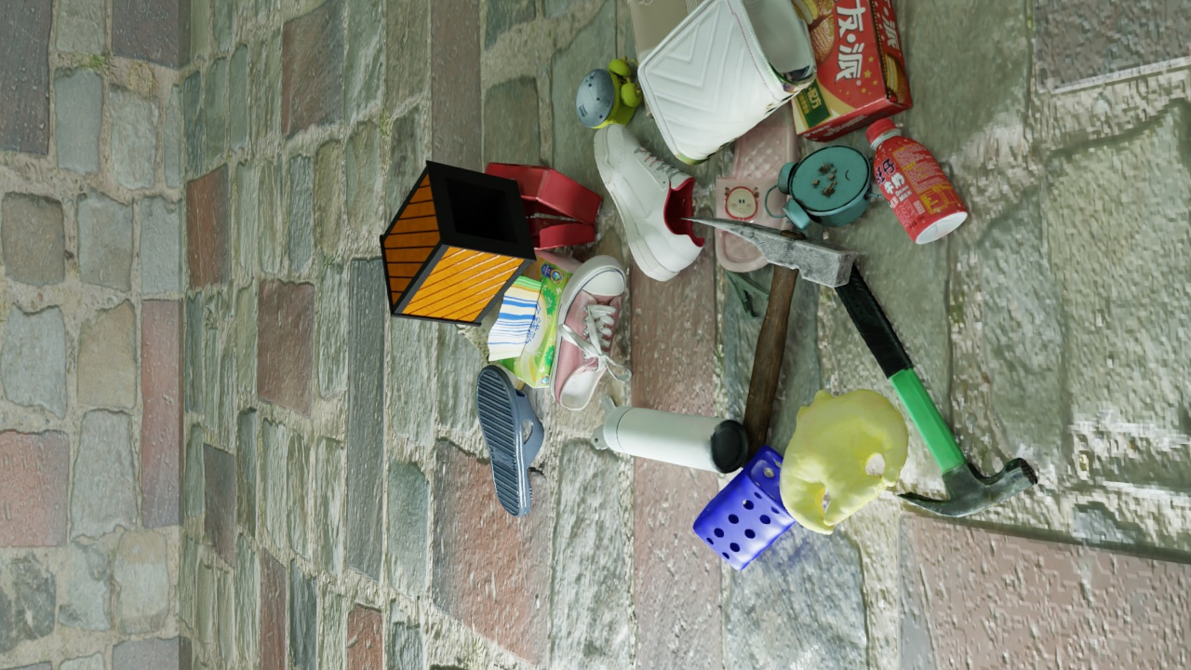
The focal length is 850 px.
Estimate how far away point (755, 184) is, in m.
1.02
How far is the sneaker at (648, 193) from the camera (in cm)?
114.5
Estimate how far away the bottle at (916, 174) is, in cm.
90.1
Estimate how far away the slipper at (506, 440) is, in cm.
136.1
